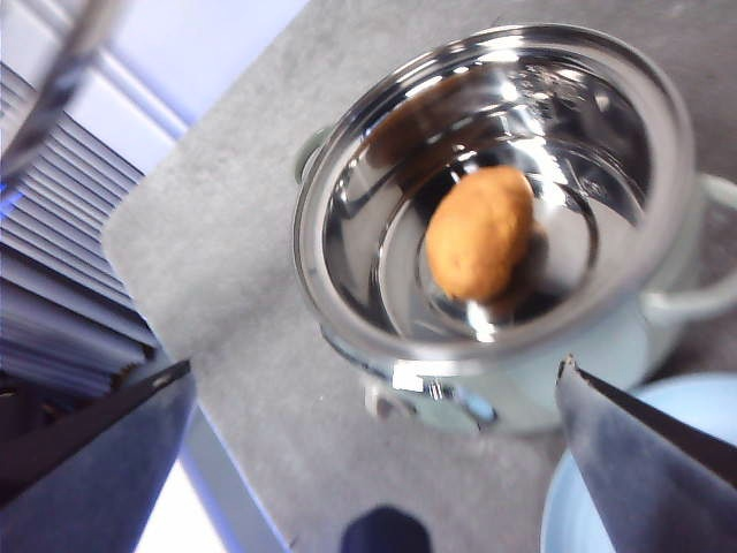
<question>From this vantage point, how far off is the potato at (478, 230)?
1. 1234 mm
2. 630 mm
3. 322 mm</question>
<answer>3</answer>
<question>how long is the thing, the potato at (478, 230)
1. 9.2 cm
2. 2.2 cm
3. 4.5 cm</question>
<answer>1</answer>
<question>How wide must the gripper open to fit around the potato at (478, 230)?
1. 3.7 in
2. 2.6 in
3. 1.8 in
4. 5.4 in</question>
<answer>2</answer>
